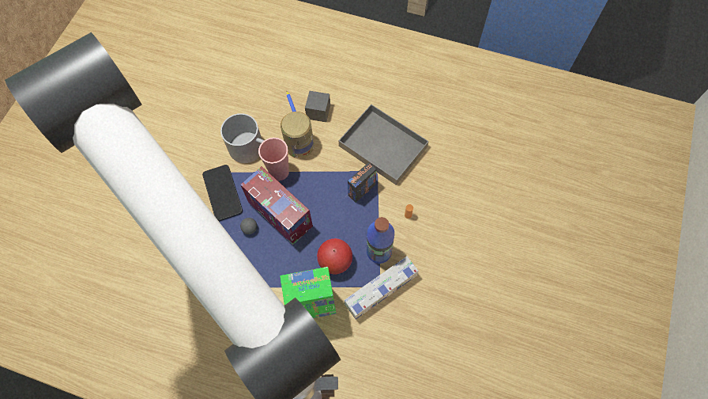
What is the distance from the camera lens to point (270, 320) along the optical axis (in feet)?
2.26

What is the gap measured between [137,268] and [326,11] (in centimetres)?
88.3

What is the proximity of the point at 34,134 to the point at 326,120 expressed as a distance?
767mm

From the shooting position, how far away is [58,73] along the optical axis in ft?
2.08

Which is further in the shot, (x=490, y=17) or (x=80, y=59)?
(x=490, y=17)

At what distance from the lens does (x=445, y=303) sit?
1.29m

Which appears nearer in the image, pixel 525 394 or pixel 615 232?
pixel 525 394

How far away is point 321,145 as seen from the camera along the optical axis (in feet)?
4.79

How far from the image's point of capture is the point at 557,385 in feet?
3.99

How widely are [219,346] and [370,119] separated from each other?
2.219 ft

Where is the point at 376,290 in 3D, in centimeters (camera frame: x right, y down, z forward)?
(5.0, 20.2, 126.5)

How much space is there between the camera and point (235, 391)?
47.97 inches

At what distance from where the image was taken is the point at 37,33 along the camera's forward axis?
1530 millimetres

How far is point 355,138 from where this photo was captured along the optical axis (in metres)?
1.47

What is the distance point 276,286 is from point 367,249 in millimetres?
225

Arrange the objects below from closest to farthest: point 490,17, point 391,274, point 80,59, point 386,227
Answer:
point 80,59 < point 386,227 < point 391,274 < point 490,17

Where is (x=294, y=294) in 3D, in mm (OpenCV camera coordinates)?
(-120, 191, 1135)
